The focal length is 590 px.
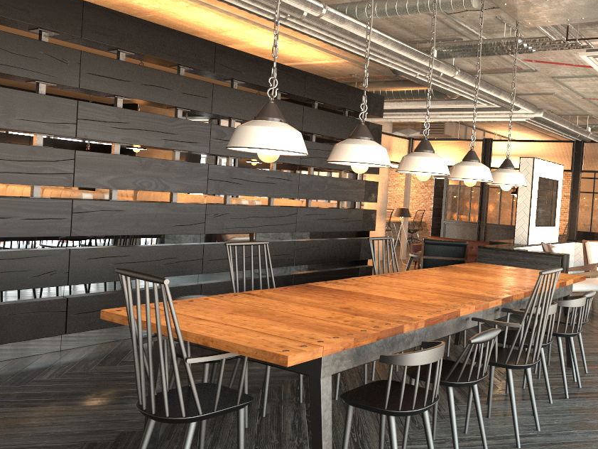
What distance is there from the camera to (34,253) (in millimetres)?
5118

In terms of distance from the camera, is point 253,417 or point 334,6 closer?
point 253,417

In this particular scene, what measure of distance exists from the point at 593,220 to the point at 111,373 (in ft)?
32.0

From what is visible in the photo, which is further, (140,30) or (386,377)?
(140,30)

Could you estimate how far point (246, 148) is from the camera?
2.99 m

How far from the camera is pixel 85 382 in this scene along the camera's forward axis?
4.55 metres

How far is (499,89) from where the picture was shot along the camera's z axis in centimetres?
677

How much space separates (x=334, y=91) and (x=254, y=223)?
195 cm

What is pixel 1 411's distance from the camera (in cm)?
403

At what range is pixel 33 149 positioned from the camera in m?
5.05

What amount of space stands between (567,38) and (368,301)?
9.24 ft

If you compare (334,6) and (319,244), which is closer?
(334,6)

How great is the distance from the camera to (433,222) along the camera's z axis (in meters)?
18.2

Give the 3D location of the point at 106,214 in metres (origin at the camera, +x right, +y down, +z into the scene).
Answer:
(-1.51, -0.08, 5.48)

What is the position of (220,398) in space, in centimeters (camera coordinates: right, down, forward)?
(-32, 76, 279)

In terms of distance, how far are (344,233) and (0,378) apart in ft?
13.3

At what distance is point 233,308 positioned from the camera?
3.11m

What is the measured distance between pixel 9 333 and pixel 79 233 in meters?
0.85

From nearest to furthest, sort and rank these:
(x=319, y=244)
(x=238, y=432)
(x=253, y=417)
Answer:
(x=238, y=432) → (x=253, y=417) → (x=319, y=244)

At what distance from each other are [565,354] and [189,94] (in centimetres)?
427

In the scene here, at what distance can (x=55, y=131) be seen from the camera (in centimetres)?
514

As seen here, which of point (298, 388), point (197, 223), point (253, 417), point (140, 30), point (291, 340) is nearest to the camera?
point (291, 340)

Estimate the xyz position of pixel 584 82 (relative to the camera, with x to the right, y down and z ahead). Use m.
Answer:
(3.71, -1.90, 7.19)
